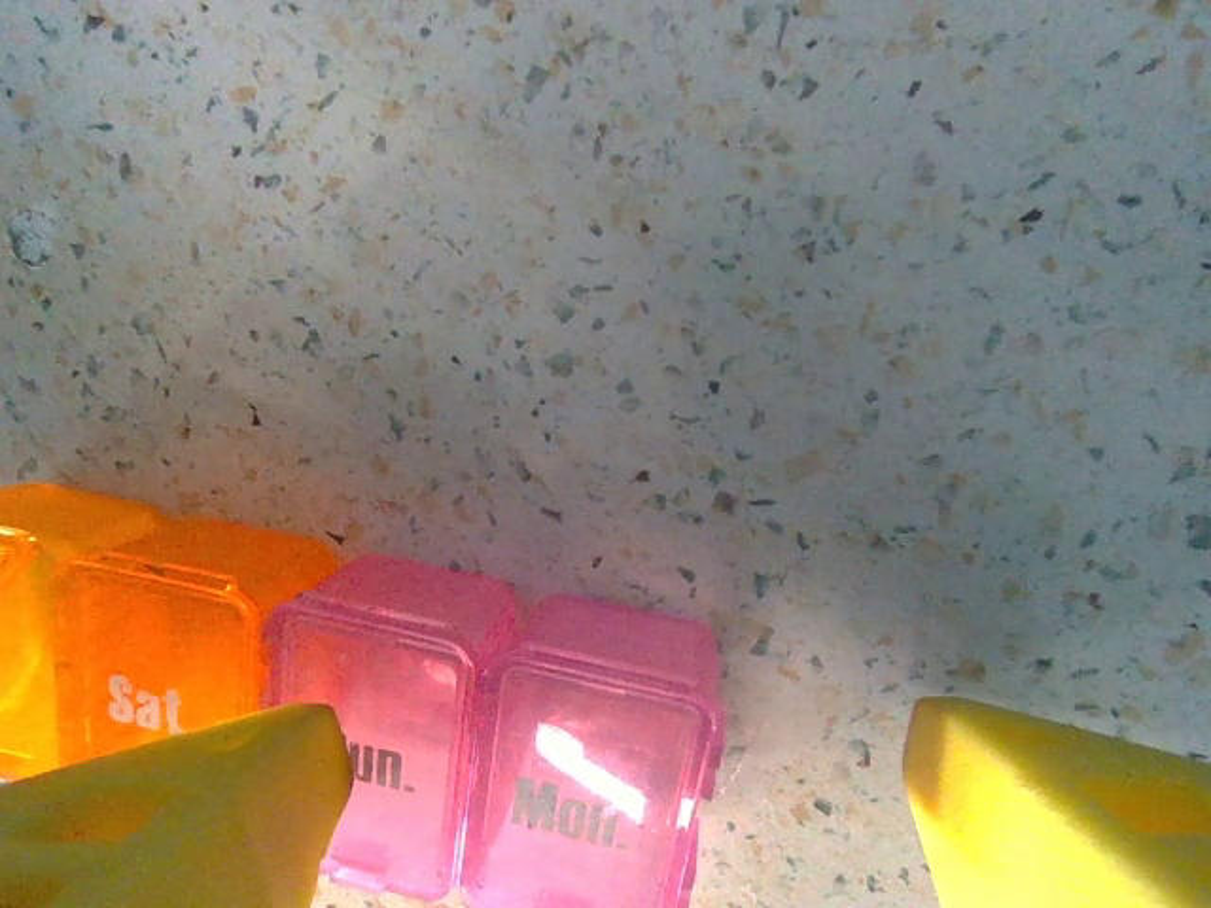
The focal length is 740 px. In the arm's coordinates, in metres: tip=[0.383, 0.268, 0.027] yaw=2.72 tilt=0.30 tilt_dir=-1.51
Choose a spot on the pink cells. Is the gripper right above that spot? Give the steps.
Pink cells: pixel (494, 719)
Going straight down, the gripper lands at: (619, 736)
Offset right in the picture ≈ -0.015 m
Offset up in the picture ≈ 0.004 m
Picture right, in the arm's axes = (cos(yaw), sin(yaw)) = (cos(2.72), sin(2.72)) = (-0.912, 0.409)
Picture up, in the arm's axes = (-sin(yaw), cos(yaw)) = (-0.409, -0.912)
Move = offset right * picture right + offset up * picture up = -0.015 * (-0.912, 0.409) + 0.004 * (-0.409, -0.912) = (0.012, -0.010) m
Goal = tip + move = (0.383, 0.268) + (0.012, -0.010) = (0.395, 0.258) m
Length of the move = sqrt(0.012^2 + (-0.010)^2) = 0.016 m
Lined up (within 0.02 m)? 0.016 < 0.02, so yes
